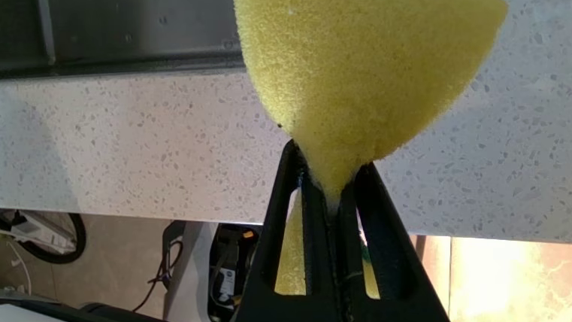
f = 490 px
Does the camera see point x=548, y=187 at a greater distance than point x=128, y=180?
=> No
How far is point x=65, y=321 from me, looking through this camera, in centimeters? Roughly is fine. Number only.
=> 44
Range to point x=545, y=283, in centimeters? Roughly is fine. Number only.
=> 116
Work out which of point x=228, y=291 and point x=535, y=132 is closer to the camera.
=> point x=535, y=132
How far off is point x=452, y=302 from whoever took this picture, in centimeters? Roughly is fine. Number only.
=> 123
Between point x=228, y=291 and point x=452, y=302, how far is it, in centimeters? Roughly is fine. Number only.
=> 57
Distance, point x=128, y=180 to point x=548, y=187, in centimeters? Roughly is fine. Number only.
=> 28
